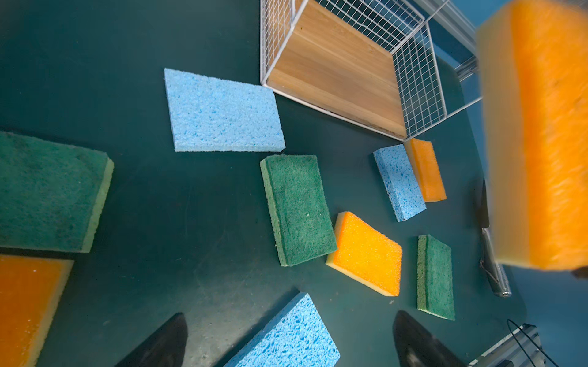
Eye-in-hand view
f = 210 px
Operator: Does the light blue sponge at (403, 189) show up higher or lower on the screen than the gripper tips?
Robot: higher
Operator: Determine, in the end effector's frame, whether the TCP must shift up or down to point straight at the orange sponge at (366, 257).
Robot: down
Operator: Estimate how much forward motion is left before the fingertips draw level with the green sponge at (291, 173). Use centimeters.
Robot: around 15.3 cm
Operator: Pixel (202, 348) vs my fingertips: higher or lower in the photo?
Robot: lower
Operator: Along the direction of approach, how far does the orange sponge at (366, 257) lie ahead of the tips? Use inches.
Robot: around 5.4 in
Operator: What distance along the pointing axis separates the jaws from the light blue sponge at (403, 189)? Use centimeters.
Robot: around 24.7 cm
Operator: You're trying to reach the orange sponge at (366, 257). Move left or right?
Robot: right
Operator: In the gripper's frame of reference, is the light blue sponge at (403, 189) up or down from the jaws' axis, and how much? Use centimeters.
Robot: down 6.1 cm
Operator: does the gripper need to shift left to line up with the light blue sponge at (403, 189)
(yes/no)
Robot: no
